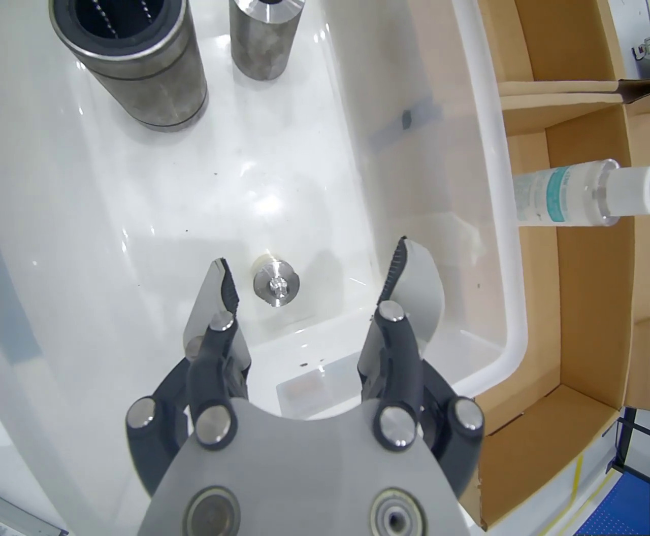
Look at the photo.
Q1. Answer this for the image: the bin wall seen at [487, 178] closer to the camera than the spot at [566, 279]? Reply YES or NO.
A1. YES.

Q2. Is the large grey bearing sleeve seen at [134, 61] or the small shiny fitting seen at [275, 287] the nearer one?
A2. large grey bearing sleeve

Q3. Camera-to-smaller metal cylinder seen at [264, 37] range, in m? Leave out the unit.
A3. 0.121

